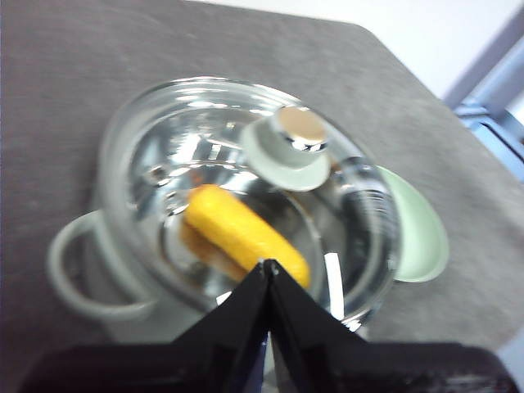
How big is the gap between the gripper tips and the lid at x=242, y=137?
Approx. 15.1 centimeters.
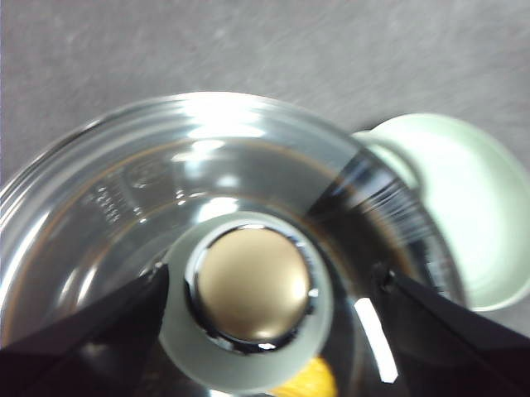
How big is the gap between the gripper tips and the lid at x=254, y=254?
Approx. 0.9 centimeters.
